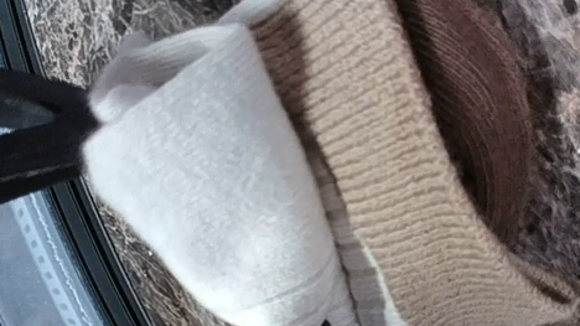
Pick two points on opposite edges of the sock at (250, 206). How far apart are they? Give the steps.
True size ≈ 2.9 cm
Edge pixels: (144, 240), (316, 186)
Size in pixels = √((316 − 144)² + (240 − 186)²) = 180 px
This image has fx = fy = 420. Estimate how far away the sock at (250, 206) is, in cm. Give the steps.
Distance = focal length × true size / size in pixels = 420 × 2.9 / 180 = 6.8 cm
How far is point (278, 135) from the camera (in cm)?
6.3
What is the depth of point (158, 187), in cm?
6.1
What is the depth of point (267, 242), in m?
0.064
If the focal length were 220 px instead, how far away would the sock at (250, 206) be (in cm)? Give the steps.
Distance = focal length × true size / size in pixels = 220 × 2.9 / 180 = 3.5 cm
